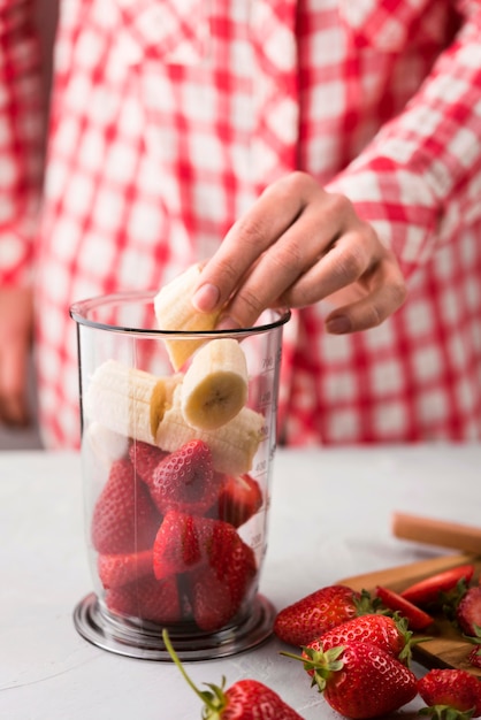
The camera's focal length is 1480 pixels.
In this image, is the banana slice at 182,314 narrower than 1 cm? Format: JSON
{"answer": false}

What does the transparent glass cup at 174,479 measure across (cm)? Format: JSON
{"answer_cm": 8.2}

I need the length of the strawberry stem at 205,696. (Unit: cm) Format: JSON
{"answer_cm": 3.9}

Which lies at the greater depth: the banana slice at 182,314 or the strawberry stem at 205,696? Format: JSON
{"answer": "banana slice"}

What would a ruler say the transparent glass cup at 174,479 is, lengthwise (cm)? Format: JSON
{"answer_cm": 16.1}

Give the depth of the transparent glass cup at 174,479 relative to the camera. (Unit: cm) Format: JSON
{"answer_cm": 62.6}

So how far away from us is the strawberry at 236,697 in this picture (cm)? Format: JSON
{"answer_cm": 56.2}

